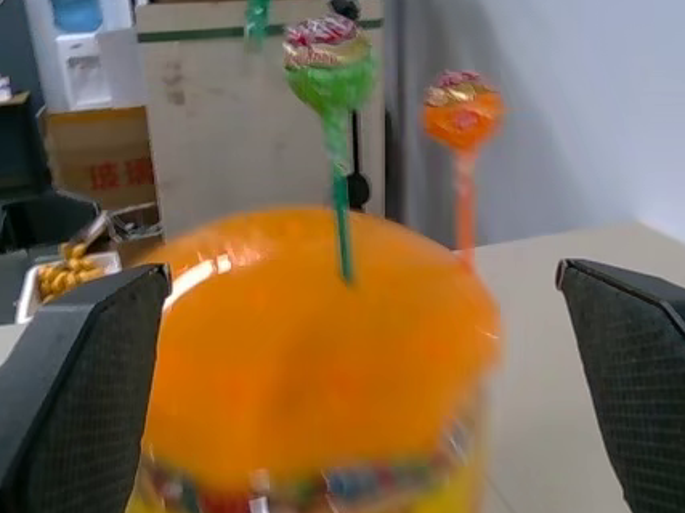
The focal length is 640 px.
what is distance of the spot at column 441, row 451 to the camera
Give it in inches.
8.2 inches
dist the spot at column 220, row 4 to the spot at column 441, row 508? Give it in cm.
92.9 centimetres
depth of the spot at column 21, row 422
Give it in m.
0.061 metres
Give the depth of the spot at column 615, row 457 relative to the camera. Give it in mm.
88 millimetres
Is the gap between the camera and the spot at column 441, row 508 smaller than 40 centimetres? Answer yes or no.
Yes
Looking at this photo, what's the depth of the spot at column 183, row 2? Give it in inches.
39.6 inches
